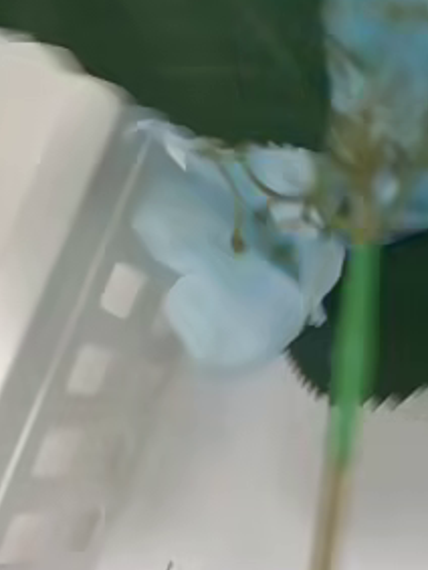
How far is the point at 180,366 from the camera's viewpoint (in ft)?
0.972

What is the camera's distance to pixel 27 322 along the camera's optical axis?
20.3 centimetres

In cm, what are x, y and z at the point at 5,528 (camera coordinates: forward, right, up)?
(22.3, -5.8, -6.7)

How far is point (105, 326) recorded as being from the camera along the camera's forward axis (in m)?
0.240

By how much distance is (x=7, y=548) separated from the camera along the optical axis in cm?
22.9

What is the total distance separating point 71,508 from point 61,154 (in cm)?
12.0

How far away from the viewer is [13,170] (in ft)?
1.101

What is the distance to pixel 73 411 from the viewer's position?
0.239 m

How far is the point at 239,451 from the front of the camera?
0.936 feet

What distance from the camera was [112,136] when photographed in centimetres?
20.9

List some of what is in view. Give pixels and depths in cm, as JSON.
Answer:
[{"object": "hydrangea stem", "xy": [336, 492], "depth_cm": 27.2}]

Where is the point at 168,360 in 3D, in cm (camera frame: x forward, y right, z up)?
(29.3, -1.7, -2.7)

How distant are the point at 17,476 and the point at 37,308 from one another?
0.049 meters

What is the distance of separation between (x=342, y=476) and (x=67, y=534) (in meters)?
0.093
